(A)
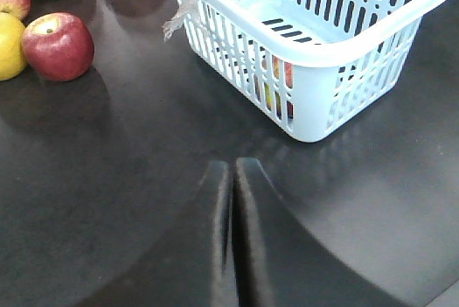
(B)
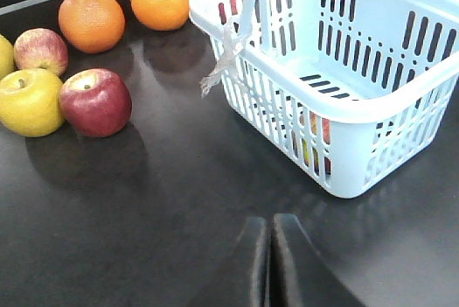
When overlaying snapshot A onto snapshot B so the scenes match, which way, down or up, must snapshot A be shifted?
down
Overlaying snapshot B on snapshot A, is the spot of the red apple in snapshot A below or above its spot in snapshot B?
above
